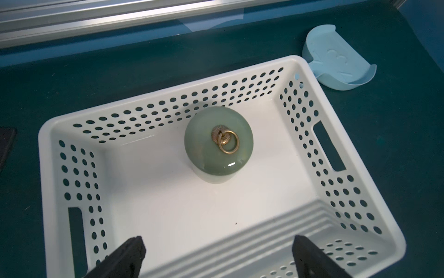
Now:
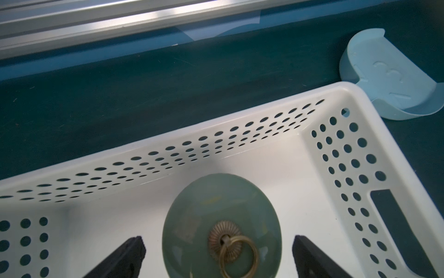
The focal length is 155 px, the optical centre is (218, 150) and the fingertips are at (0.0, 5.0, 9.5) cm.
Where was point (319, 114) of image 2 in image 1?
[282, 80]
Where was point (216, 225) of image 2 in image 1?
[215, 127]
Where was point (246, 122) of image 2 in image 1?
[232, 80]
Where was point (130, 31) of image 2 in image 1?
[142, 22]
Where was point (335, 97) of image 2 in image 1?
[289, 66]
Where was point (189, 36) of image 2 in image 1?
[189, 28]
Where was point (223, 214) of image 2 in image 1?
[219, 122]
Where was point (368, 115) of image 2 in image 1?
[308, 76]
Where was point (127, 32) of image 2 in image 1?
[140, 23]
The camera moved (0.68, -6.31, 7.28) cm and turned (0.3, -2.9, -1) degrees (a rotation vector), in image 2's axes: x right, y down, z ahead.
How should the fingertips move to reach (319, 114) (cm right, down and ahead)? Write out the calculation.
In image 1: (282, 80)
Lens distortion: small, but non-square pixels can throw off triangulation
Estimated depth ≈ 16.3 cm
Right of the camera ≈ 10.5 cm
Down from the camera ≈ -3.6 cm
From the fingertips = (right, down, depth) - fingertips = (10.5, -3.6, 16.3) - (0.0, 5.0, 9.5) = (10.5, -8.6, 6.8) cm
Between the fingers? no
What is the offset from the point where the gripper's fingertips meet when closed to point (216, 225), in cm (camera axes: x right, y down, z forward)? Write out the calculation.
In image 1: (215, 127)
Lens distortion: small, but non-square pixels can throw off triangulation
Estimated depth ≈ 9.3 cm
Right of the camera ≈ -0.1 cm
Down from the camera ≈ 4.1 cm
From the fingertips = (right, down, depth) - fingertips = (-0.1, 4.1, 9.3) - (0.0, 5.0, 9.5) = (-0.1, -0.9, -0.2) cm
Between the fingers? yes
